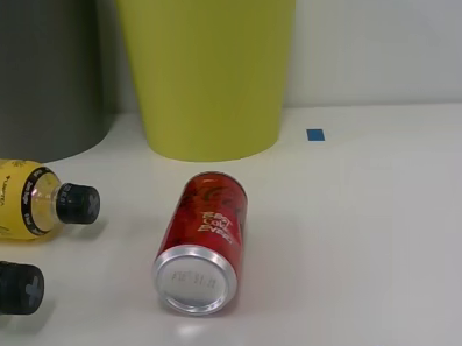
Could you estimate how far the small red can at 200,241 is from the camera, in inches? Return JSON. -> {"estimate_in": 10.5}
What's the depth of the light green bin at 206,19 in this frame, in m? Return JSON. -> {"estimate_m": 0.402}
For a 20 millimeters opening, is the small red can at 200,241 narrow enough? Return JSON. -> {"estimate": false}
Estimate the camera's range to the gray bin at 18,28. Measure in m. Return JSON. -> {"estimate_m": 0.426}
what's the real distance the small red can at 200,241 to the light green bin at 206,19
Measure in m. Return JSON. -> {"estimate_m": 0.237}
